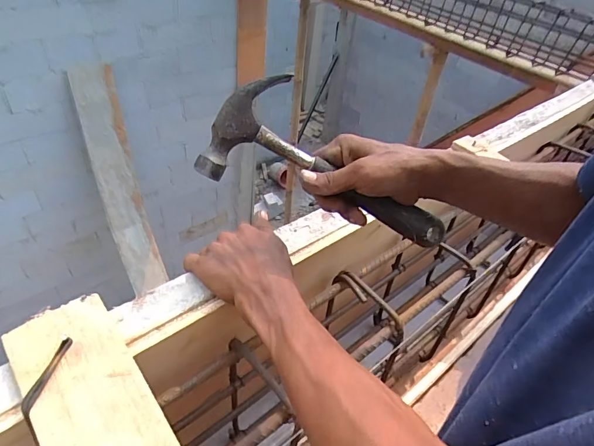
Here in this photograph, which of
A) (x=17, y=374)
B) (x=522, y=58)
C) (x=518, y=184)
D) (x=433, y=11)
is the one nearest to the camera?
(x=17, y=374)

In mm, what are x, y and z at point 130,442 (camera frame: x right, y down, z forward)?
(-119, 157, 295)

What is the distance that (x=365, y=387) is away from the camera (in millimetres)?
270

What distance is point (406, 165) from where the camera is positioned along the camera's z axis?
362 mm

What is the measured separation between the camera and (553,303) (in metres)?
0.247

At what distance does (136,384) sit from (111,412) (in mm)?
26

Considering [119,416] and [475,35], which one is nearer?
[119,416]

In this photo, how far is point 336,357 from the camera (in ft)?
0.978

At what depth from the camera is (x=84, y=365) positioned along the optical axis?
325mm

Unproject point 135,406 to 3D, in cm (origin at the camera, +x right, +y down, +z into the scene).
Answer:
(-12.2, 13.9, 31.2)

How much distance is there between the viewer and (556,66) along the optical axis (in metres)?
1.763

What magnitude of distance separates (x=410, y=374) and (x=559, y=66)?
1.642 metres

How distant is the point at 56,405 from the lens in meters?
0.304

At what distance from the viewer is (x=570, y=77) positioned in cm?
171.6

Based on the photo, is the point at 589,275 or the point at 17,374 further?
the point at 17,374

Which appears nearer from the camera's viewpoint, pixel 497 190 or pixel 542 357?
pixel 542 357

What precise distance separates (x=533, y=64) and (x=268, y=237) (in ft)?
6.183

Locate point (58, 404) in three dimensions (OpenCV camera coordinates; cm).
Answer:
(-17.6, 13.3, 30.5)

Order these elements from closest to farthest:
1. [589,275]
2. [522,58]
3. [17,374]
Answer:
[589,275]
[17,374]
[522,58]

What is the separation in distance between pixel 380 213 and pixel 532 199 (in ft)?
0.449

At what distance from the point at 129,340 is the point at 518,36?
2.018 m

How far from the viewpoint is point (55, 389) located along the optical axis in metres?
0.310

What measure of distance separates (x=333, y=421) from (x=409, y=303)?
57.8 cm
